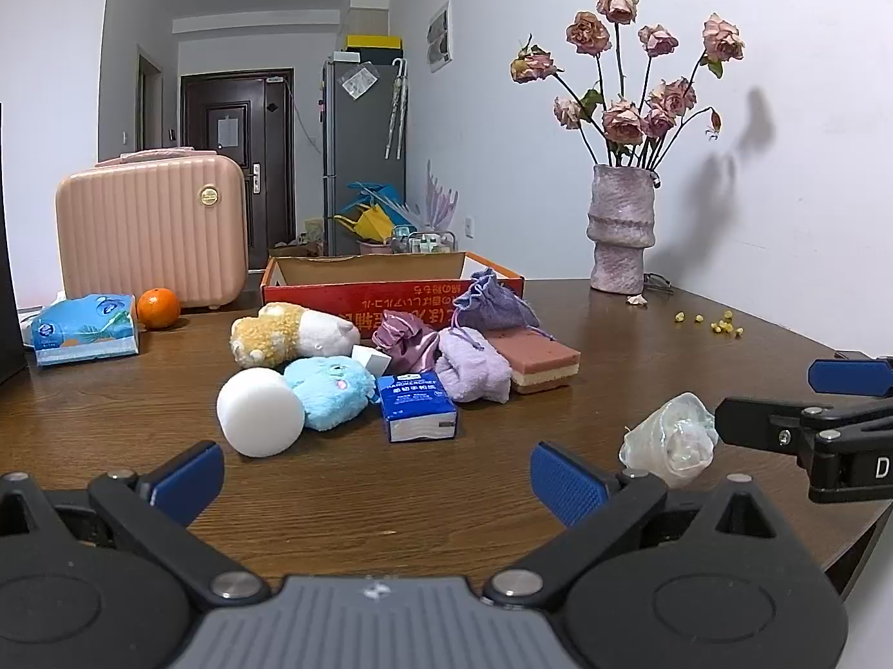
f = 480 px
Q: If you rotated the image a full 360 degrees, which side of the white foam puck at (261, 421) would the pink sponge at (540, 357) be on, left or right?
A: Right.
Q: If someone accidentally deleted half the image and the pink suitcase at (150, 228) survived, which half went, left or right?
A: Right.
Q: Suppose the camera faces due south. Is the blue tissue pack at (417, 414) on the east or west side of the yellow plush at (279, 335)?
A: West.
